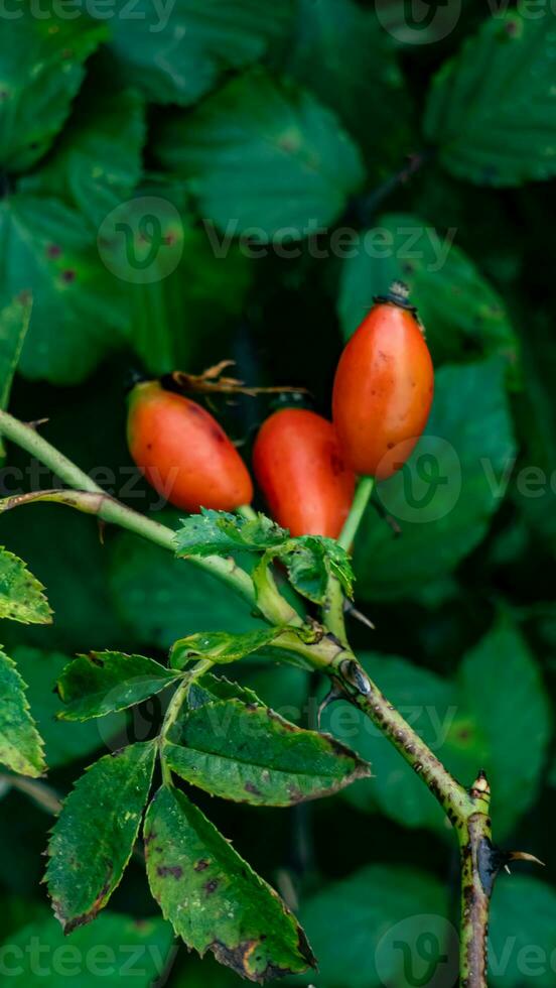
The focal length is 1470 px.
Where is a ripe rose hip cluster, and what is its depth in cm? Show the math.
Position in the image: (297, 435)
Edges: (152, 483), (433, 380)
Size in the image = √((433 − 152)² + (483 − 380)²) = 299 px
Actual size ≈ 3.5 cm
Distance = focal length × actual size ÷ size in the image = 1470 × 3.5 ÷ 299 = 17.2 cm
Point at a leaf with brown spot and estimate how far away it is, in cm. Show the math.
Position in the image: (257, 756)
Edges: (168, 738), (368, 774)
Size in the image = √((368 − 168)² + (774 − 738)²) = 203 px
Actual size ≈ 1.9 cm
Distance = focal length × actual size ÷ size in the image = 1470 × 1.9 ÷ 203 = 13.8 cm
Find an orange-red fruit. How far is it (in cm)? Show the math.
Position in the image: (383, 390)
Edges: (373, 475), (393, 303)
Size in the image = √((393 − 373)² + (475 − 303)²) = 173 px
Actual size ≈ 2.0 cm
Distance = focal length × actual size ÷ size in the image = 1470 × 2.0 ÷ 173 = 17.0 cm
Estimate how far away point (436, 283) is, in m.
0.218
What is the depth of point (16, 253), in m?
0.211
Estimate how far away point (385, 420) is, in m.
0.171
